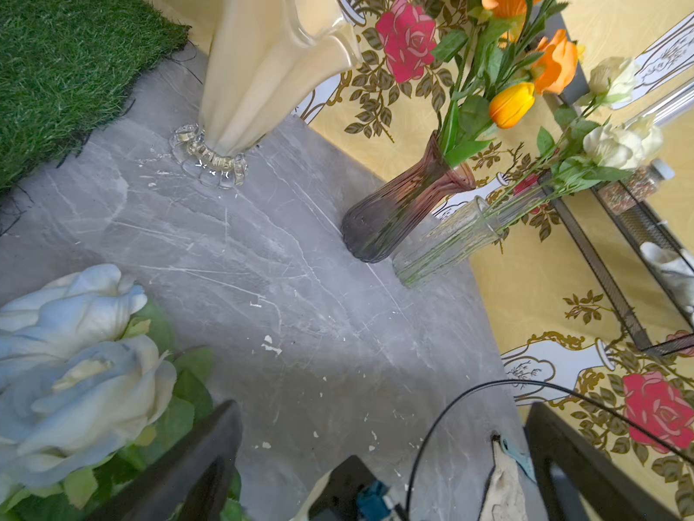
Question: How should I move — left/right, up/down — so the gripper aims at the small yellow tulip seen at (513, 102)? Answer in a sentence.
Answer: The offset is 0.137 m right and 0.083 m up.

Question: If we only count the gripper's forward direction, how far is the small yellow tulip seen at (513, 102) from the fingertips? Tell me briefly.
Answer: Roughly 0.266 m.

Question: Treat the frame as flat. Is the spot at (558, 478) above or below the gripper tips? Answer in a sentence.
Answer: The spot at (558, 478) appears below the gripper tips in the frame.

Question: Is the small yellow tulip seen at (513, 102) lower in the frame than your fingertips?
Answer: No.

